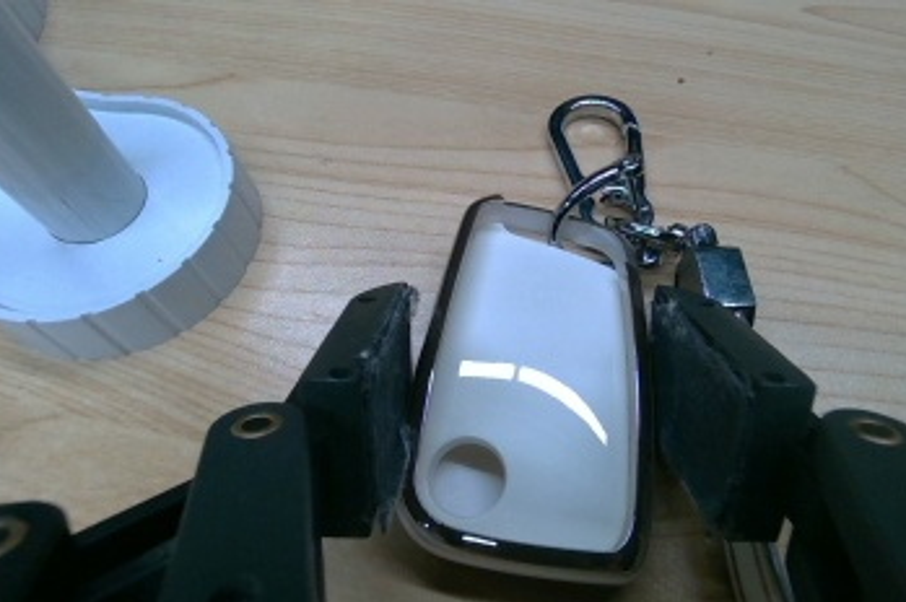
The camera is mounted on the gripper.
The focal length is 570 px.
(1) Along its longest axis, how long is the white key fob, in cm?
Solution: 5.8 centimetres
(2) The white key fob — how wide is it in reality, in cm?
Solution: 3.5 centimetres
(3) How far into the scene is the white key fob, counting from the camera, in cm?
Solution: 8.7 centimetres
